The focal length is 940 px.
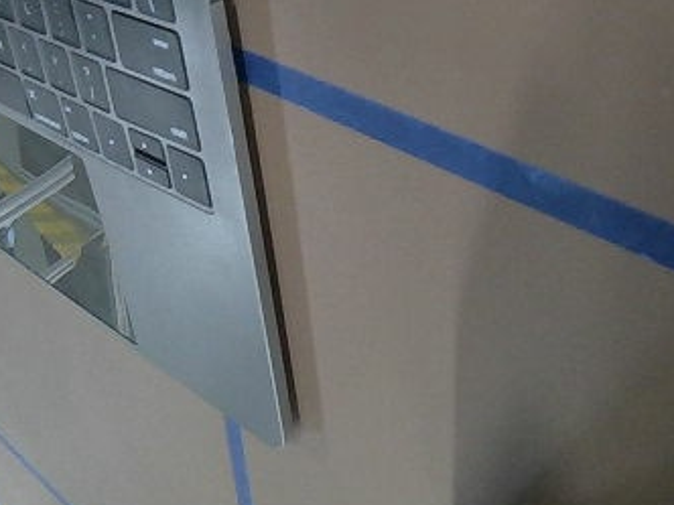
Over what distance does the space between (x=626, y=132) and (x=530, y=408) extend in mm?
80

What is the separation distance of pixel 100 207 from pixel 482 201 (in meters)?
0.176

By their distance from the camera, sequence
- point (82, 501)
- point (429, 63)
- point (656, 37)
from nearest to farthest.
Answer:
point (656, 37)
point (429, 63)
point (82, 501)

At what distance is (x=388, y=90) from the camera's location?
0.682ft

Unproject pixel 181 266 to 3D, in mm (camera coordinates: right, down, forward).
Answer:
(-51, 5, 308)

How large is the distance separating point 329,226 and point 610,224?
88mm

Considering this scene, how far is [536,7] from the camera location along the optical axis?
6.68 inches

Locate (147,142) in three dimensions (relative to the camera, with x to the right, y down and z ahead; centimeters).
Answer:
(-5.8, -3.3, 28.6)

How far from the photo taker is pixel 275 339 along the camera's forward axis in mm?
289

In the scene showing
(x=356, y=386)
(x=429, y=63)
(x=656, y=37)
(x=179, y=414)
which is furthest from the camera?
(x=179, y=414)

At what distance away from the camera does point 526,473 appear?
23.5cm

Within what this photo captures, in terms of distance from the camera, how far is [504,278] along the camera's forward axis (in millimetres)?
208

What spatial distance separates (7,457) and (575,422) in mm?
577

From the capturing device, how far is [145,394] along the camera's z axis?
16.15 inches

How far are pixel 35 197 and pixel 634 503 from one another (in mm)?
262

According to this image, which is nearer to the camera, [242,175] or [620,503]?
[620,503]

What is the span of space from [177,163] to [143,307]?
88 millimetres

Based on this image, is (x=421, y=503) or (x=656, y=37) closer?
(x=656, y=37)

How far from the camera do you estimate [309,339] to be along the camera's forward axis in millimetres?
285

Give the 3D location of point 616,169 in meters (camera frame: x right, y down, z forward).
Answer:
(0.051, -0.015, 0.173)

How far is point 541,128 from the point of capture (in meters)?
0.182

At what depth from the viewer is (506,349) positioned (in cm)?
21.9

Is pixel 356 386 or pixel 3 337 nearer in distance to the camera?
pixel 356 386
